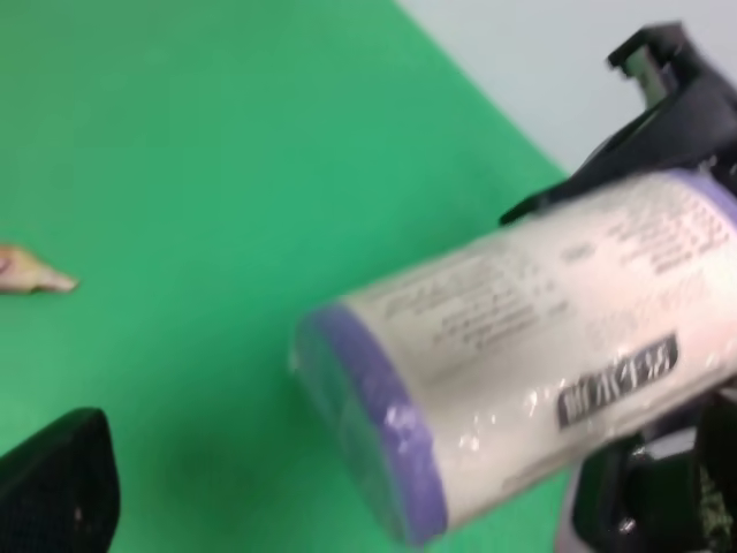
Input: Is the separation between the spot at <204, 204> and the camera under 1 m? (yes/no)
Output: Yes
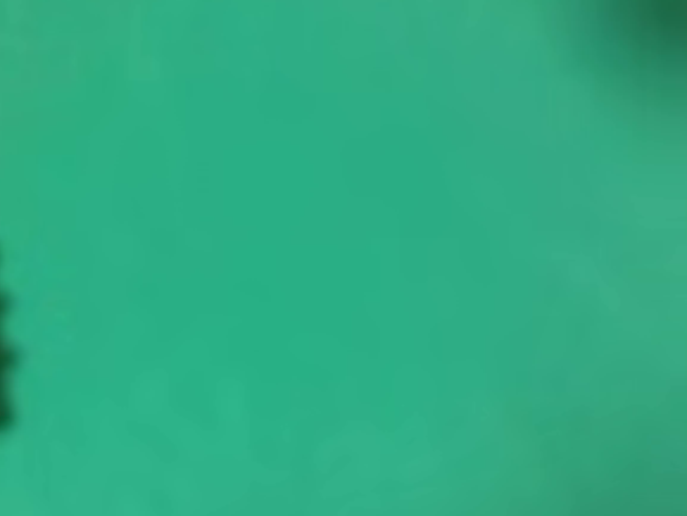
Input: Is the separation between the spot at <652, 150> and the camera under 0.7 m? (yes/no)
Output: Yes
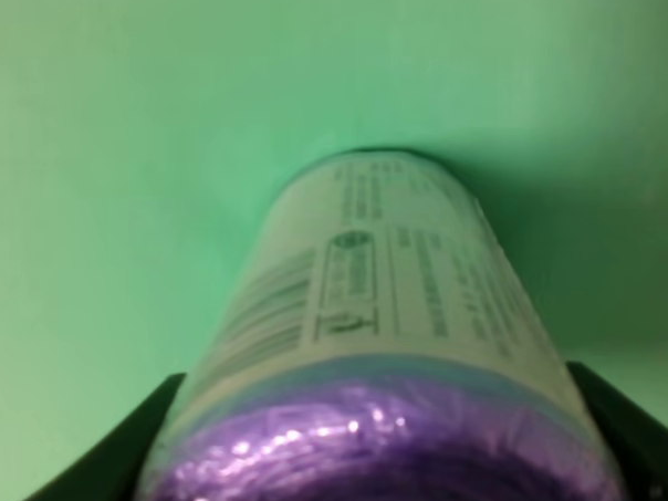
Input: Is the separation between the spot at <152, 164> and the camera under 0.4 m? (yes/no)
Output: Yes
